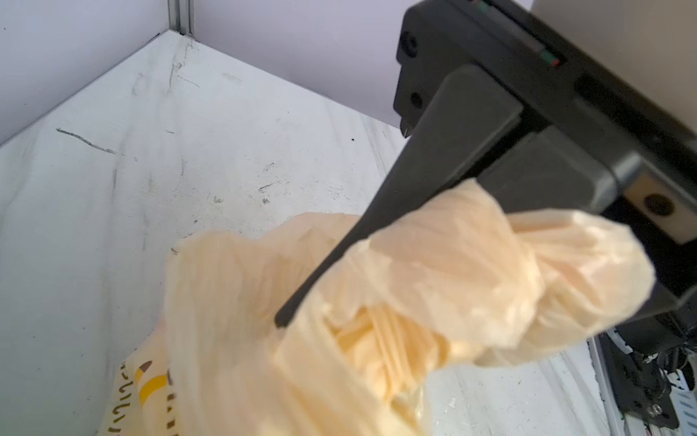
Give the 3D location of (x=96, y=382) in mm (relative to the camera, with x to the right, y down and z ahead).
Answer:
(-198, 120, 263)

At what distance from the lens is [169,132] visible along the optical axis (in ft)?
1.446

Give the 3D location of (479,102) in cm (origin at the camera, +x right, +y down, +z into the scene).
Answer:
(3.2, -2.7, 8.9)

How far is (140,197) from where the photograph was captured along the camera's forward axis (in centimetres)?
37.1

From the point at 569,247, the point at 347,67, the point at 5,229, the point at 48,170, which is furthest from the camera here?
the point at 347,67

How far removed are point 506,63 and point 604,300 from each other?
5.9cm

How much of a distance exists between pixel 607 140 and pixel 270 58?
2.109ft

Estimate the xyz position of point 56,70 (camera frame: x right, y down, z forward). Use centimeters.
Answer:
(-35.9, -16.9, 41.4)

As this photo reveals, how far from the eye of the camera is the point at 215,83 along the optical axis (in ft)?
1.741

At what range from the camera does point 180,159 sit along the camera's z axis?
42.0 cm

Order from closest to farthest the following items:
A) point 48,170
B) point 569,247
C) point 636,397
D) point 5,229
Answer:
point 569,247, point 5,229, point 48,170, point 636,397

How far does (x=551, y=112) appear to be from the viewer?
0.284ft

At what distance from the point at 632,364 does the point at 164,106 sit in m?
0.673

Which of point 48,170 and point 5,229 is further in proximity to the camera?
point 48,170

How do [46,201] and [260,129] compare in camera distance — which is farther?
[260,129]

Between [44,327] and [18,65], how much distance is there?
28.0cm

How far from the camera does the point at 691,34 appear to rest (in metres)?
0.076

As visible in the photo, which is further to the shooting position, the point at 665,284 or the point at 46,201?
the point at 46,201

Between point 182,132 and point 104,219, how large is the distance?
0.496 ft

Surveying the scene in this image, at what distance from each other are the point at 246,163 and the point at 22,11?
268 millimetres

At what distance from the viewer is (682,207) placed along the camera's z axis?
86 millimetres

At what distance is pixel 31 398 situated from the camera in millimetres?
244

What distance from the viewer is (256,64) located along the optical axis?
2.130 ft
